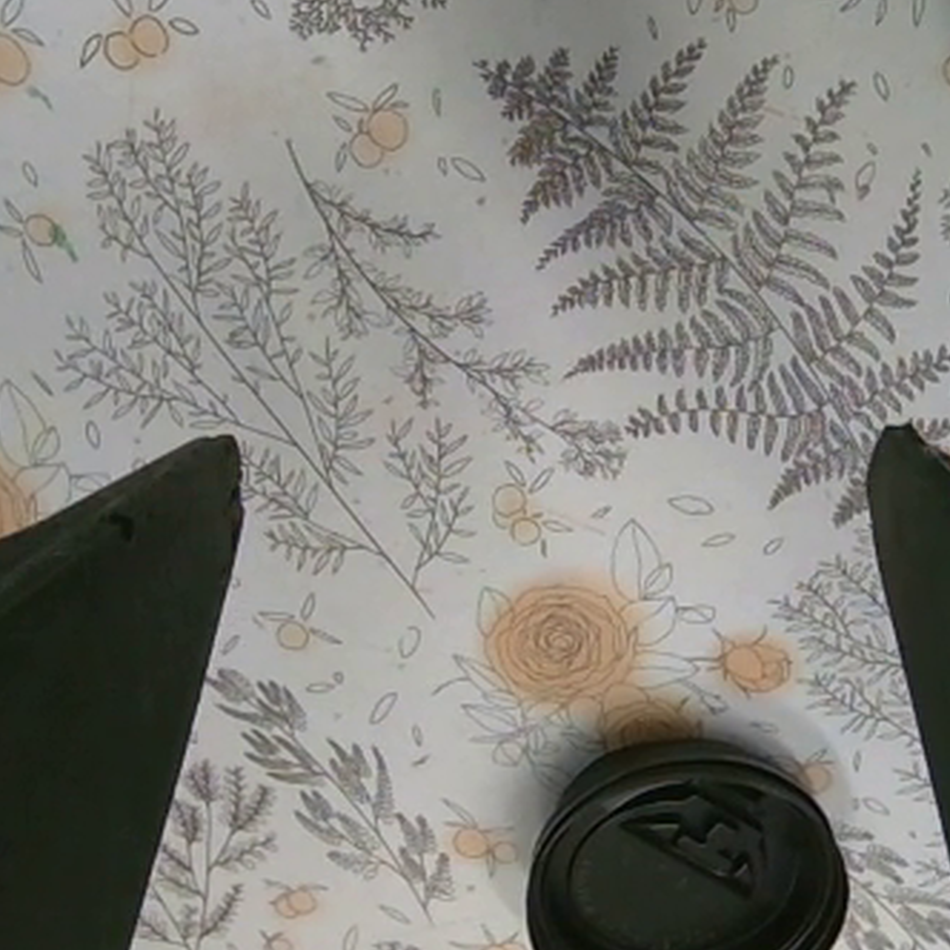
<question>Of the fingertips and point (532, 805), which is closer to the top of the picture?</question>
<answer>The fingertips</answer>
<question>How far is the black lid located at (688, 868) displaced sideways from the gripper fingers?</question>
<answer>Right: 3.8 cm</answer>
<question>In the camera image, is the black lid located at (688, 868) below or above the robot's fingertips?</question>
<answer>Below</answer>
